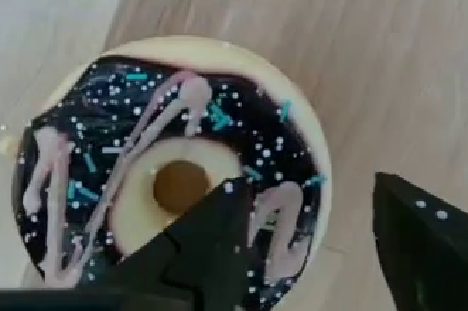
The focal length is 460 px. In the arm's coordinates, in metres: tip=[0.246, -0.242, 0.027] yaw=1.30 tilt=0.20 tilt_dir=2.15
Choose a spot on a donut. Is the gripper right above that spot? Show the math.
Donut: pixel (177, 120)
Going straight down, the gripper lands at: (299, 174)
Error right in the image: about -0.030 m
Error up in the image: about 0.015 m
Image right, in the arm's axes = (cos(yaw), sin(yaw)) = (cos(1.30), sin(1.30)) = (0.267, 0.964)
Image up, in the arm's axes = (-sin(yaw), cos(yaw)) = (-0.964, 0.267)
Move = error right * image right + error up * image up = -0.030 * (0.267, 0.964) + 0.015 * (-0.964, 0.267) = (-0.022, -0.025) m
Goal = tip + move = (0.246, -0.242) + (-0.022, -0.025) = (0.224, -0.267) m
Length of the move = sqrt((-0.022)^2 + (-0.025)^2) = 0.033 m
Lined up (within 0.02 m)? 0.033 >= 0.02, so no
